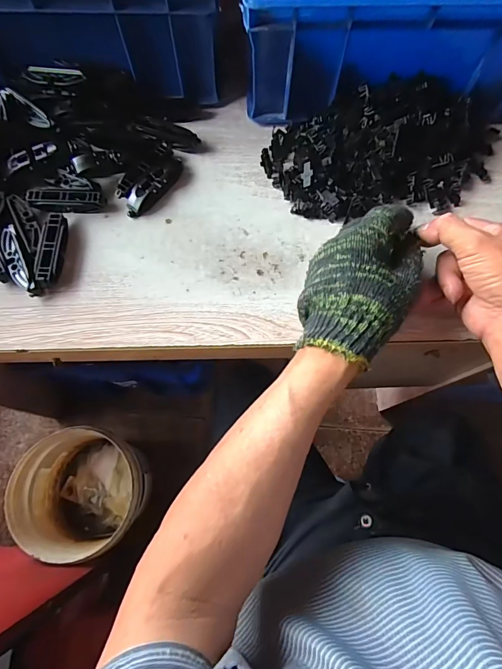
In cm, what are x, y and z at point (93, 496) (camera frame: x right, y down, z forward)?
(-38.8, 39.9, 94.7)

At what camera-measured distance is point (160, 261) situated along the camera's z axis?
0.392 meters

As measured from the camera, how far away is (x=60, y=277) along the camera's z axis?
1.237ft

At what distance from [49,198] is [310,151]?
28.0cm

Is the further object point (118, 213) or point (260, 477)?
point (118, 213)

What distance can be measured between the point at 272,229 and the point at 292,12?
18.5cm

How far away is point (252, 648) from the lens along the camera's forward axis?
31.0 centimetres

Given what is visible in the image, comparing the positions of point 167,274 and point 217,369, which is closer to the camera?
point 167,274

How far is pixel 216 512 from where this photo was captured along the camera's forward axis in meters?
0.272

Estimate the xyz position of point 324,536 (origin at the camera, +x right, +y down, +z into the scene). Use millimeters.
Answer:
(79, 217, 410)

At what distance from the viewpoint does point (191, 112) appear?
17.46 inches

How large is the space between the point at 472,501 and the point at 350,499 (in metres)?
0.212

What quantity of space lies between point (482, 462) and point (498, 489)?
38 mm

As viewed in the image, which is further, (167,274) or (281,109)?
(281,109)

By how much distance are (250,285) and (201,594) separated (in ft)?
0.849

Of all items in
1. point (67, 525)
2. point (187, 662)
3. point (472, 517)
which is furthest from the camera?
point (67, 525)

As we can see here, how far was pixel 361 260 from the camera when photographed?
0.298 metres

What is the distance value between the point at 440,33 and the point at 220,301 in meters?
0.331

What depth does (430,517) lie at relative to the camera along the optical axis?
0.518 meters

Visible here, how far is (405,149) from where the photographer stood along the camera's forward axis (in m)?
0.391

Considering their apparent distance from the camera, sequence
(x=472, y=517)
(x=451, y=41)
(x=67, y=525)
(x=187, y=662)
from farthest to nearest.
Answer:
(x=67, y=525)
(x=472, y=517)
(x=451, y=41)
(x=187, y=662)

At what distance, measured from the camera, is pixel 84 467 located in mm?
982

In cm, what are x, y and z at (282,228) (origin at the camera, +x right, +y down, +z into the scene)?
(3.3, -11.3, 40.6)
